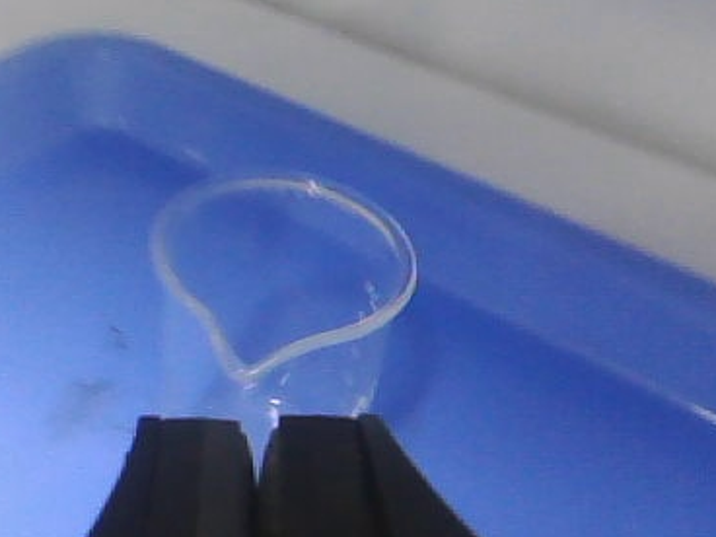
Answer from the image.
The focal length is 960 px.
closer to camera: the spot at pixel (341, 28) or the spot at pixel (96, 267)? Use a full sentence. The nearer to the camera, of the spot at pixel (341, 28) and the spot at pixel (96, 267), is the spot at pixel (96, 267).
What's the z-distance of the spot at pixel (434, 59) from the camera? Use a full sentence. The camera sees the spot at pixel (434, 59) at a depth of 47.2 cm.
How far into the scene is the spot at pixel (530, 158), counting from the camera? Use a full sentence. Looking through the camera, the spot at pixel (530, 158) is about 44.4 cm away.
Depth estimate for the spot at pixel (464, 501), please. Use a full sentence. The camera is separated from the spot at pixel (464, 501) by 27.6 cm.
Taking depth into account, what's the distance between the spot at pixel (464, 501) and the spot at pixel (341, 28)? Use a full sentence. In the real scene, the spot at pixel (464, 501) and the spot at pixel (341, 28) are separated by 28.6 cm, point to point.
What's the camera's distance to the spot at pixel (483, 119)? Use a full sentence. The z-distance from the camera to the spot at pixel (483, 119) is 46.3 cm.
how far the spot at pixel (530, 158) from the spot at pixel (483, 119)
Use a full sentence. distance from the spot at pixel (530, 158) to the spot at pixel (483, 119) is roughly 3.4 cm
